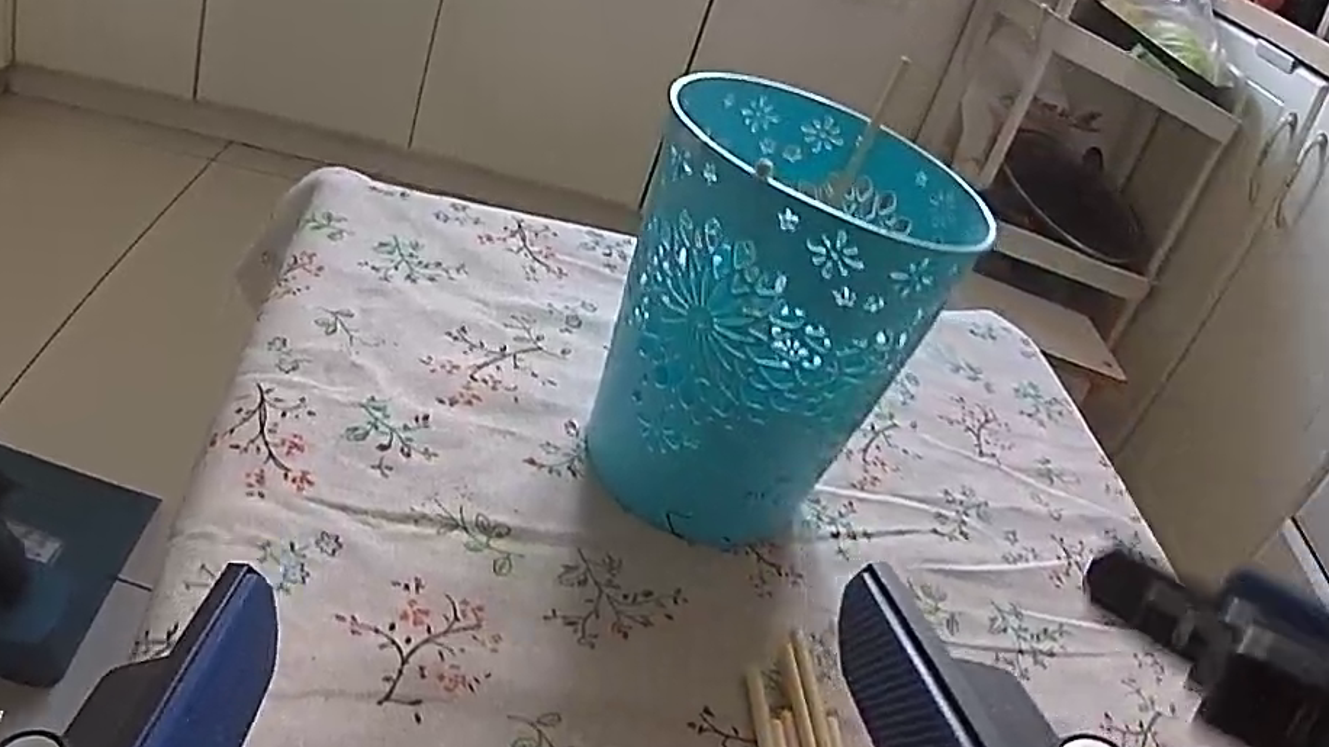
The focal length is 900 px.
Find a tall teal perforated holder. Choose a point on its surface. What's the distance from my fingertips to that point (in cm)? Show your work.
Where the fingertips would meet: pixel (551, 576), depth ≈ 13.1 cm
Tall teal perforated holder: pixel (772, 312), depth ≈ 29.0 cm
Forward = object depth - fingertip depth = 29.0 - 13.1 = 15.9 cm
Right of the fingertips ≈ 7.3 cm
Down from the fingertips ≈ -4.5 cm
Distance = √(forward² + right² + down²) = √(15.9² + 7.3² + (-4.5)²) = 18.1 cm
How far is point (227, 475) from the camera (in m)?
0.32
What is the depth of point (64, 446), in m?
0.84
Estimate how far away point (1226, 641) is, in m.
0.13
